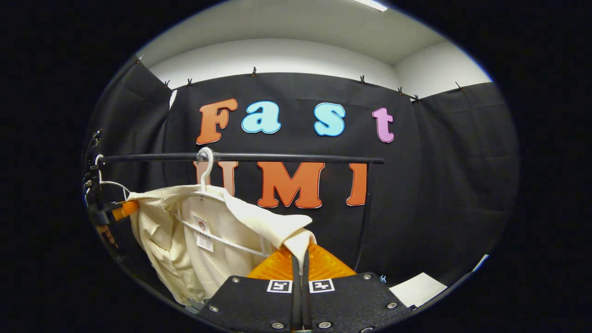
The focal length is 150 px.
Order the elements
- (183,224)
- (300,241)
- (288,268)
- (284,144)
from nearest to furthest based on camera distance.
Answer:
(288,268), (300,241), (183,224), (284,144)

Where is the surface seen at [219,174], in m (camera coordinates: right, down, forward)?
(-0.502, 0.032, 0.874)

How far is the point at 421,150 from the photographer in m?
0.935

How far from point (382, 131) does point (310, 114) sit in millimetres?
543

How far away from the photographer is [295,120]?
0.892m

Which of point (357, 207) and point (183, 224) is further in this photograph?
point (357, 207)

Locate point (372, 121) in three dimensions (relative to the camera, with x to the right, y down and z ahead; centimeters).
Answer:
(55.1, -39.2, 91.3)

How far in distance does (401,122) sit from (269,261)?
1.318m

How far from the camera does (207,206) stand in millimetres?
239

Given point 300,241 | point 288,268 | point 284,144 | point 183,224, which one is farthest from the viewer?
point 284,144

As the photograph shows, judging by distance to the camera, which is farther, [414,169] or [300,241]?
[414,169]

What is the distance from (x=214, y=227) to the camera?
229 mm

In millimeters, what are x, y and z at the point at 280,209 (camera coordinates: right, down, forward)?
(-103, 286, 908)

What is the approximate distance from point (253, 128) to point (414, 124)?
4.321 feet

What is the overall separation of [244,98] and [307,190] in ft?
2.768

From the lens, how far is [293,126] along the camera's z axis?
89.1 centimetres

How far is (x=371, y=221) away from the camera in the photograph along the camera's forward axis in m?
0.930

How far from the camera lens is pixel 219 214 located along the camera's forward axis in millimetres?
230

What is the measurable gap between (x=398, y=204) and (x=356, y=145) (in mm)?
642

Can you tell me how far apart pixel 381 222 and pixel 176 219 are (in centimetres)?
121.3

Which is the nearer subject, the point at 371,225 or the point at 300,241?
the point at 300,241

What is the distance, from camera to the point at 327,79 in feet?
3.010

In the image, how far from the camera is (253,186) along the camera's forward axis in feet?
2.911
